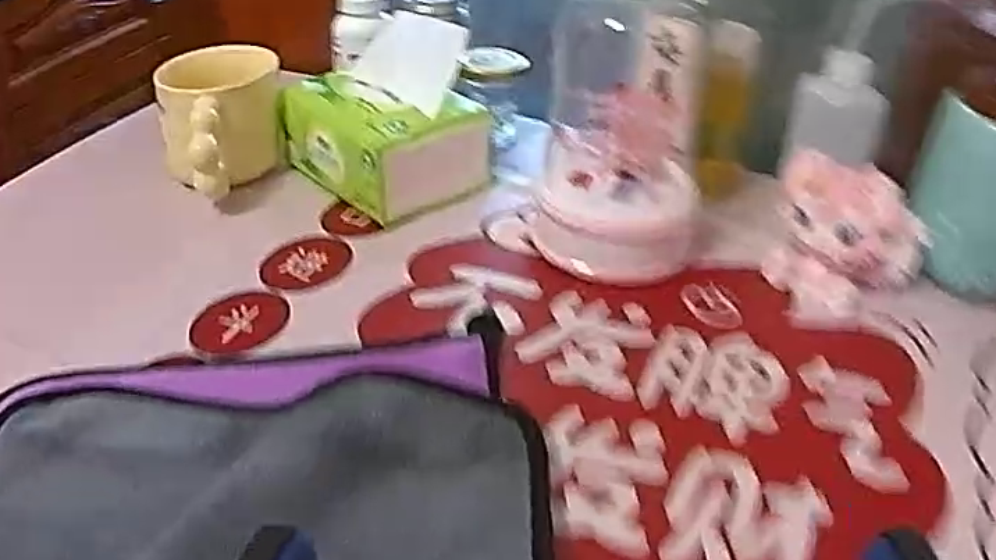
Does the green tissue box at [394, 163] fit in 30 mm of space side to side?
no
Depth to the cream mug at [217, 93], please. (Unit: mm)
About 521 mm.
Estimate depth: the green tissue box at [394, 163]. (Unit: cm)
Somewhere near 52.8 cm.
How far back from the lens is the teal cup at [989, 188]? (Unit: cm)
Approximately 49.6 cm.
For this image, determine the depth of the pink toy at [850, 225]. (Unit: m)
Approximately 0.494 m.
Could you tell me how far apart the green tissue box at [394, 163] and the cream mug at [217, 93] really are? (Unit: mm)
It's about 136 mm.
